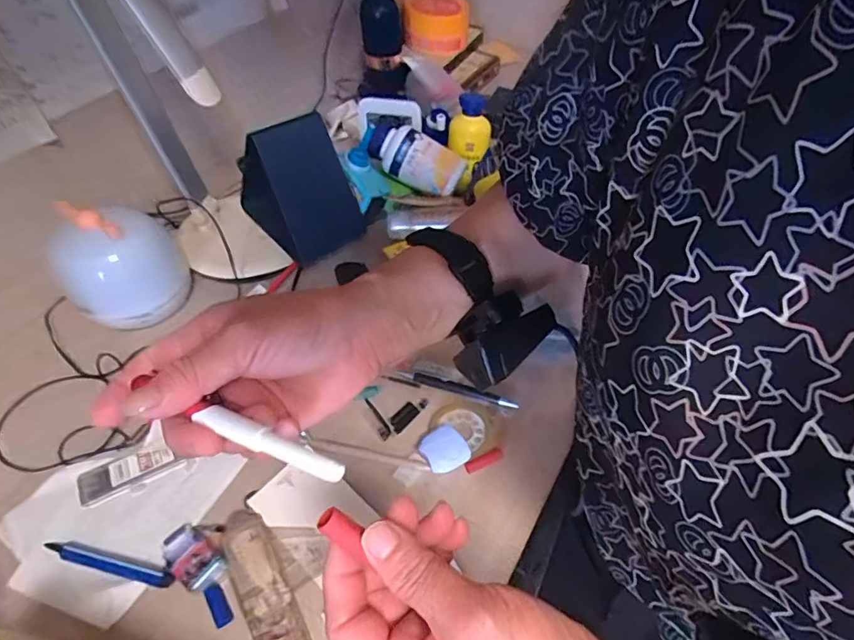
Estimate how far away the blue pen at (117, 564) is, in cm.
40.2
